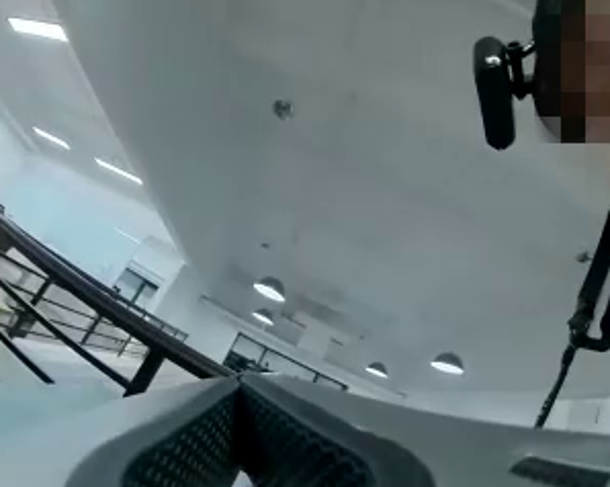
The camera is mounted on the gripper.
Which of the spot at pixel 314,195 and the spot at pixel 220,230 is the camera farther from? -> the spot at pixel 220,230
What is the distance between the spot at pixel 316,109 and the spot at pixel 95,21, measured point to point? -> roughly 225 cm
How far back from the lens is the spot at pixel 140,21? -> roughly 173 cm
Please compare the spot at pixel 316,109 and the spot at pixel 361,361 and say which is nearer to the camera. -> the spot at pixel 316,109
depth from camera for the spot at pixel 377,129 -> roughly 307 cm
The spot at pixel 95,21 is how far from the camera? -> roughly 140 cm
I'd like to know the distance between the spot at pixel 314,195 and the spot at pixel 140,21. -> roughly 300 cm
